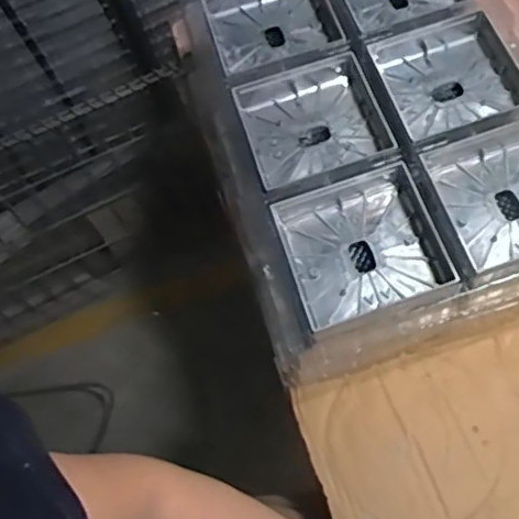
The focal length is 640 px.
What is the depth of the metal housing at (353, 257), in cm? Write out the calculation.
Edges: (291, 272), (433, 225)
Physical span ≈ 13.7 cm
Span in pixels = √((433 - 291)² + (272 - 225)²) = 150 px
Distance from the camera = focal length · physical span / span in pixels = 640 · 13.7 / 150 = 58.5 cm
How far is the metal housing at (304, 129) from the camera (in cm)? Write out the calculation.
Edges: (248, 142), (373, 101)
Physical span ≈ 13.4 cm
Span in pixels = √((373 - 248)² + (142 - 101)²) = 132 px
Distance from the camera = focal length · physical span / span in pixels = 640 · 13.4 / 132 = 65.0 cm
